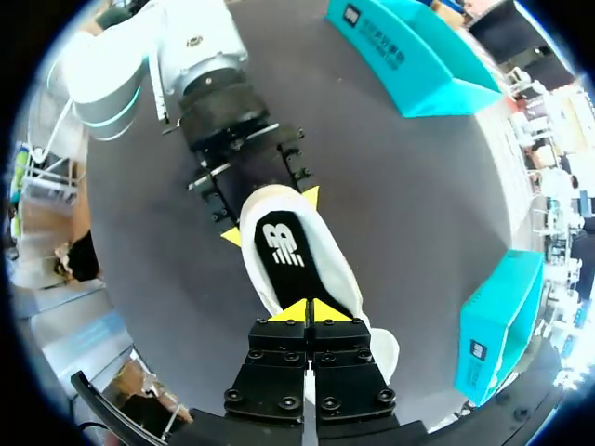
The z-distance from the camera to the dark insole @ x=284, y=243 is 21 centimetres.
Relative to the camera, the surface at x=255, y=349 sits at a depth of 7 centimetres.
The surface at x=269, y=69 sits 25 centimetres from the camera.
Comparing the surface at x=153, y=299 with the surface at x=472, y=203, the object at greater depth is the surface at x=472, y=203.
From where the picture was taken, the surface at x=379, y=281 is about 28 centimetres away.
